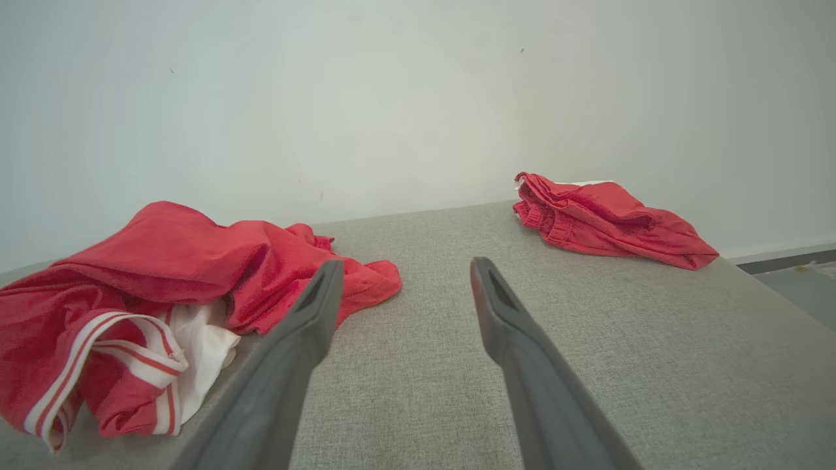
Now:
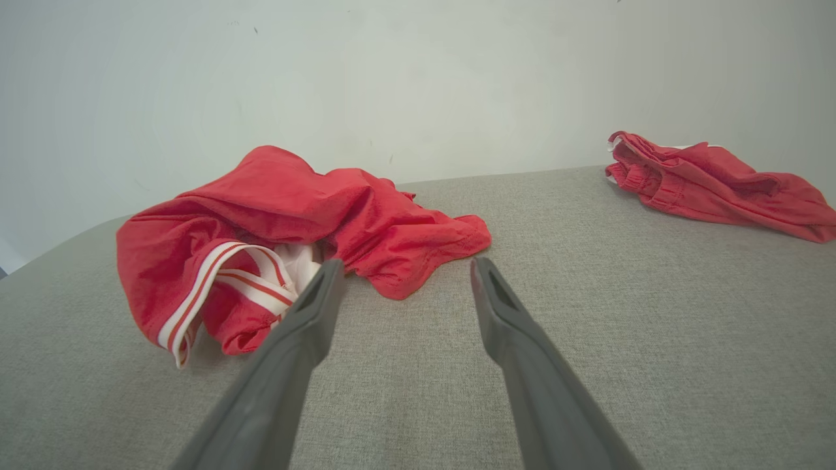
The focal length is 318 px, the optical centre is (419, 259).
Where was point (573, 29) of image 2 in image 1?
[482, 77]
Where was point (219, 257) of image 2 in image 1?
[96, 329]
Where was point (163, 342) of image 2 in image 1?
[30, 428]
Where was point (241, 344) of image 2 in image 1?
[119, 426]
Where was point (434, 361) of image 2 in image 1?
[331, 423]
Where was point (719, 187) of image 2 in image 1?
[603, 225]
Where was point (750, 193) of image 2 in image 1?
[632, 228]
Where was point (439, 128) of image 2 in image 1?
[366, 166]
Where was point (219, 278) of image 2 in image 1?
[101, 350]
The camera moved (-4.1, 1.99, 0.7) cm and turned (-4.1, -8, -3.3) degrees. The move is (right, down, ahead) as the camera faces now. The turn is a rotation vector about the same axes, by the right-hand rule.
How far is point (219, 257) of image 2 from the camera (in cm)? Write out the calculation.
Match in image 1: (96, 329)
Lens distortion: too large to triangulate
Depth by eye ~ 20.0 cm
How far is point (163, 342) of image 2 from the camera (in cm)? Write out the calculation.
Match in image 1: (30, 428)
Lens distortion: too large to triangulate
Depth by eye ~ 19.1 cm
